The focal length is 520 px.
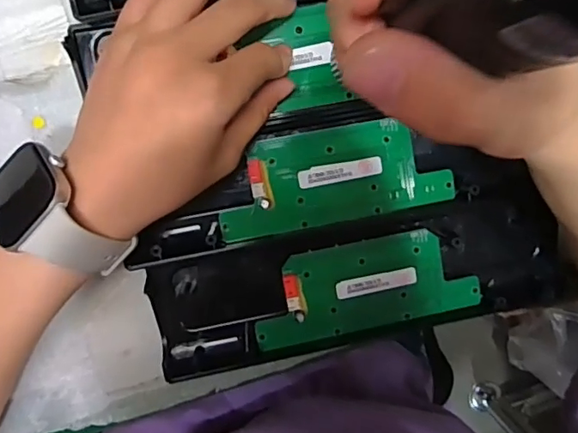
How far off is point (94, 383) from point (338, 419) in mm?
148

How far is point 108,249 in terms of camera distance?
246 mm

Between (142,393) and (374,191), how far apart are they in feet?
0.615

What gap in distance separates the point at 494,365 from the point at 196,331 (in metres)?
1.047

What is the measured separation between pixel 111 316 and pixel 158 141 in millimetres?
138

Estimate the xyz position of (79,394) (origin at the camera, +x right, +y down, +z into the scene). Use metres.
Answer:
(-0.124, 0.106, 0.315)

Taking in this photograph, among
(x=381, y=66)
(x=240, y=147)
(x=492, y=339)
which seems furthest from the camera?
(x=492, y=339)

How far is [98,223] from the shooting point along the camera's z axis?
23.4 cm

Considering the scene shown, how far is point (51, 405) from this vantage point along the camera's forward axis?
1.040 feet

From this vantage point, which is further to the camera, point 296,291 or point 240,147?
point 296,291

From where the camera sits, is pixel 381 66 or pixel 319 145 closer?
pixel 381 66

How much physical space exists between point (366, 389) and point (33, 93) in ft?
1.068

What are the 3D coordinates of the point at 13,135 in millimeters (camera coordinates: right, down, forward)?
(-154, -46, 294)

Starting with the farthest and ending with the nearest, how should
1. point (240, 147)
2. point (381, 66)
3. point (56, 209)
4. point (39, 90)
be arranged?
point (39, 90), point (240, 147), point (56, 209), point (381, 66)

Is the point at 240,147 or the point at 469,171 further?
the point at 469,171

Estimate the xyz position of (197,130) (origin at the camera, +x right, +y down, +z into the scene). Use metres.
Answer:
(-0.039, -0.037, 0.220)

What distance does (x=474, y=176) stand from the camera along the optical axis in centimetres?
30.9

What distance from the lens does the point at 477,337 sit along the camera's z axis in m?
1.208

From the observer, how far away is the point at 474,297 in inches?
12.53

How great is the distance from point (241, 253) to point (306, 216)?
0.045m

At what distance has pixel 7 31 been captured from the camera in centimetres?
28.6

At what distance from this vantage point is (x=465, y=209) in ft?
1.031

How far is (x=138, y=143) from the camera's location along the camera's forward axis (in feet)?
0.730
